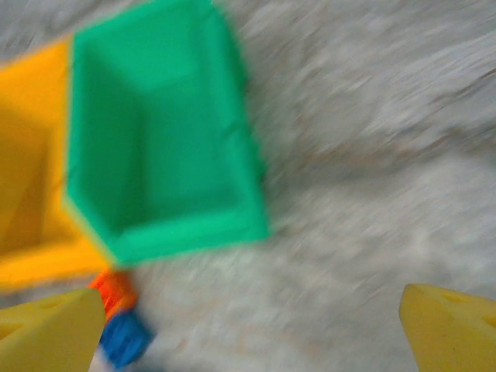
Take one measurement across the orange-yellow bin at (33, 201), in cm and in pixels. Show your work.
Physical size ≈ 18.3 cm
Opposite edges: (18, 59), (54, 278)
Size in pixels = sqrt((54 - 18)^2 + (278 - 59)^2) = 222 px
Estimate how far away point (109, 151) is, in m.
0.231
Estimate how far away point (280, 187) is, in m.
0.236
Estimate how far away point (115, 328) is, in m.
0.226
